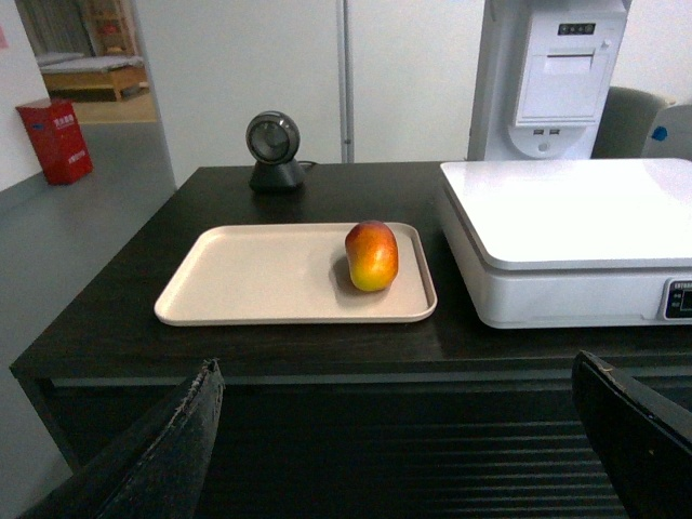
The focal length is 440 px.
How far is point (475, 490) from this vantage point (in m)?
0.471

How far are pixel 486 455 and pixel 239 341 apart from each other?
0.905 feet

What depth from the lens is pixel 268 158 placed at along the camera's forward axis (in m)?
0.750

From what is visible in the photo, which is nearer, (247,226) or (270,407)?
(270,407)

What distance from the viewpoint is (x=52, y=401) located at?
429mm

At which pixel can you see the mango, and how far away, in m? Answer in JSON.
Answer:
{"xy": [372, 256], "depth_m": 0.471}

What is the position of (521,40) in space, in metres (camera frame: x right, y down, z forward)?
(0.220, -0.307, 0.581)

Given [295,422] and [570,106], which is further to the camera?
[570,106]

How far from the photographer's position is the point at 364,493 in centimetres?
46.8

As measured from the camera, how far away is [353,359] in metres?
0.405

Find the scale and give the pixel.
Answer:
(573,234)

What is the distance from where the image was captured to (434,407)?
1.353 feet

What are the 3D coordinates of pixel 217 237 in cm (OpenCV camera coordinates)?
(-19.7, -4.5, 61.8)

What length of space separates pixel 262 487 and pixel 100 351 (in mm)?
216

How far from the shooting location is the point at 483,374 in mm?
400

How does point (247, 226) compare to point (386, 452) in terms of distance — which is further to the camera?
point (247, 226)

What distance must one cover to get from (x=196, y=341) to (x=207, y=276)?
0.122m

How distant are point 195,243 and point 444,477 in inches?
16.41

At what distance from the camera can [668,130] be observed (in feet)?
2.173
